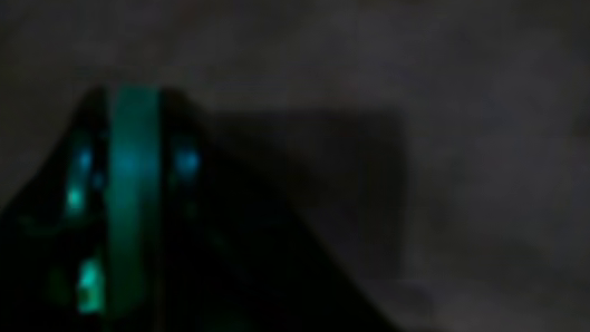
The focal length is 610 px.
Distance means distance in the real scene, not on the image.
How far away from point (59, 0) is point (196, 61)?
4.2cm

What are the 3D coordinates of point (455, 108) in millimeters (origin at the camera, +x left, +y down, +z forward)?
(-33, -12, 146)

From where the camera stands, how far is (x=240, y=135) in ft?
0.503

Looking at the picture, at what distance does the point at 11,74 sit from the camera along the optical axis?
0.528 feet

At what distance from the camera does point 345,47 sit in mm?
146

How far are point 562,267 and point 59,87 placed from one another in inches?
5.04

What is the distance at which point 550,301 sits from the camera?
0.498 ft

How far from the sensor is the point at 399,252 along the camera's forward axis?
154mm

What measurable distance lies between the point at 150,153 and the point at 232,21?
6.9 cm

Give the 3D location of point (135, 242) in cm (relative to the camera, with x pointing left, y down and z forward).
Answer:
(2.3, 1.1, 8.8)

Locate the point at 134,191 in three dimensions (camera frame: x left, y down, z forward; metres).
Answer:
(0.023, 0.004, 0.086)

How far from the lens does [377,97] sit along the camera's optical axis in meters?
0.148

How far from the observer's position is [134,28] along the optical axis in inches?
6.01

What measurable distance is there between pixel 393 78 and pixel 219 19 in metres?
0.042

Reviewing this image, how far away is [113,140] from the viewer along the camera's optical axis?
0.285 feet

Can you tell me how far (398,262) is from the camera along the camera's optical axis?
15.5 centimetres

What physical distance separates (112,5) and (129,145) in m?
0.079
